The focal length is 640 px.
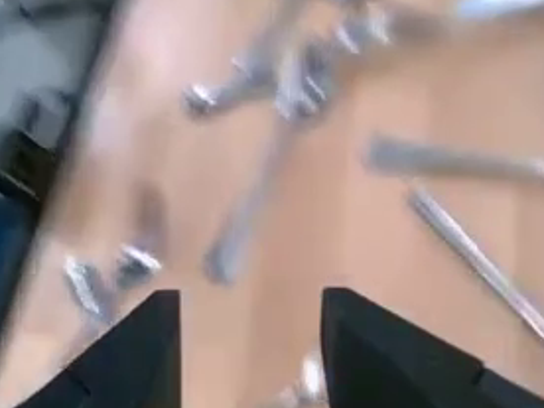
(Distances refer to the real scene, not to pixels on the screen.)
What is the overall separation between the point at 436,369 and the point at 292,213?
12.90 inches

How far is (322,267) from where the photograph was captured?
37.8 centimetres

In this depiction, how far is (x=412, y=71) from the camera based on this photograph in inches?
16.89

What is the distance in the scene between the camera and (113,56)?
56.7 cm

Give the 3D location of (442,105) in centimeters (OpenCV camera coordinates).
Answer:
(10.2, -6.0, 40.7)

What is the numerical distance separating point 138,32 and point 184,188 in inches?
7.71

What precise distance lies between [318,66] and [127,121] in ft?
0.539

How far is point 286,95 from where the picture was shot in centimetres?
44.3

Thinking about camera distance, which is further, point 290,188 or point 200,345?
point 290,188

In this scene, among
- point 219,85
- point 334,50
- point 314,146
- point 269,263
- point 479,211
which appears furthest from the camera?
point 219,85

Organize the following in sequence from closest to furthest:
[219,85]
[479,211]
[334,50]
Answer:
[479,211], [334,50], [219,85]

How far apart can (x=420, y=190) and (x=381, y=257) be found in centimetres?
4.6

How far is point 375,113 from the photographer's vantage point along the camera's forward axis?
423mm

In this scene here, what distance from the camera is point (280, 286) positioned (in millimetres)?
381

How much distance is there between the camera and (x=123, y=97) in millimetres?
531

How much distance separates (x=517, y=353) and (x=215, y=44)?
1.073 ft

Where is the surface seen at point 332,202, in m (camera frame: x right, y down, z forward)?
(0.035, -0.001, 0.399)

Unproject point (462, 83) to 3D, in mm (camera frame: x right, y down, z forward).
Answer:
(114, -73, 410)

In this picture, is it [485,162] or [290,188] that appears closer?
[485,162]

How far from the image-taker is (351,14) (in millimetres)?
477

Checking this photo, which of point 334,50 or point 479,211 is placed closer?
point 479,211

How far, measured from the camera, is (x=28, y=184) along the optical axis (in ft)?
1.564

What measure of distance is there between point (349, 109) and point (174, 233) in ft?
0.467
